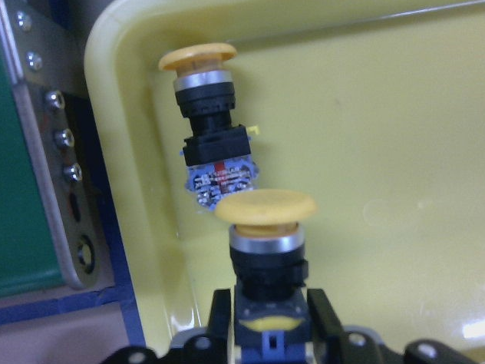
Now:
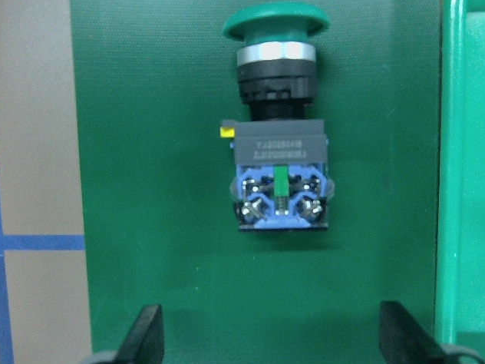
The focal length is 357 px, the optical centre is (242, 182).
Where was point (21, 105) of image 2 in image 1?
out of view
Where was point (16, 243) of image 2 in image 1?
out of view
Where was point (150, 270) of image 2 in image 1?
out of view
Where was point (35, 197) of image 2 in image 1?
out of view
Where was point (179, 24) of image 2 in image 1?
out of view
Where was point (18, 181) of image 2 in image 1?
out of view
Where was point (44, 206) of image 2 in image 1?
out of view
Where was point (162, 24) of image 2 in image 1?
out of view
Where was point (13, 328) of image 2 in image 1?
out of view
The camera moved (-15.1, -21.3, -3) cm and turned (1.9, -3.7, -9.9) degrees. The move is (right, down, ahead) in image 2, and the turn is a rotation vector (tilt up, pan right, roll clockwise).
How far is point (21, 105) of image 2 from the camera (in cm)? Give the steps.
In image 1: out of view, so can't triangulate
Depth by eye ~ 22.0 cm
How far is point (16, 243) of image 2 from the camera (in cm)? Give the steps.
In image 1: out of view, so can't triangulate
Depth by eye ~ 22.8 cm
